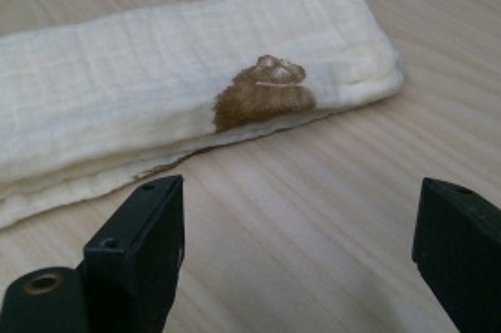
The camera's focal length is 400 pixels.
Question: Judging from the image, how far is the white cloth at <33, 119> from the brown stain at <266, 96>?
Answer: It comes to 91 mm.

Question: Say the depth of the white cloth.
Answer: Estimated at 154 mm.

Question: I'm curious how long the brown stain is.
Answer: Looks like 37 mm.

